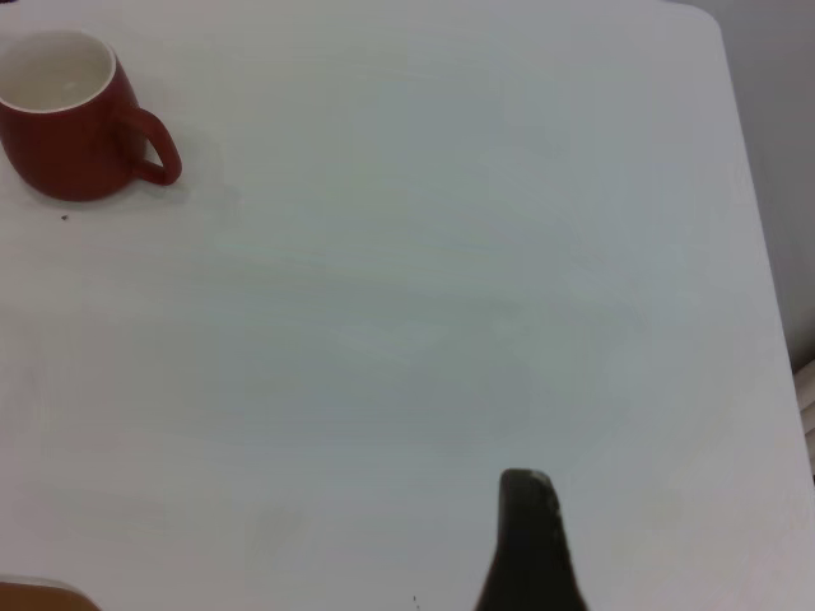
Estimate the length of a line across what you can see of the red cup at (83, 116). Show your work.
Actual span ≈ 10.7 cm
Endpoints: (66, 31), (100, 197)
Apparent span = sqrt((100 - 66)^2 + (197 - 31)^2) = 169 px
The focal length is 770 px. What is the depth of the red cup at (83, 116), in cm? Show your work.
Depth = focal length * actual span / apparent span = 770 * 10.7 / 169 = 48.8 cm
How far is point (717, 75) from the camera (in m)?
0.656
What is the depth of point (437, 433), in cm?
47.8
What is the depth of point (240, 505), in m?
0.447
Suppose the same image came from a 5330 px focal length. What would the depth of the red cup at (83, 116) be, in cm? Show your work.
Depth = focal length * actual span / apparent span = 5330 * 10.7 / 169 = 337.5 cm
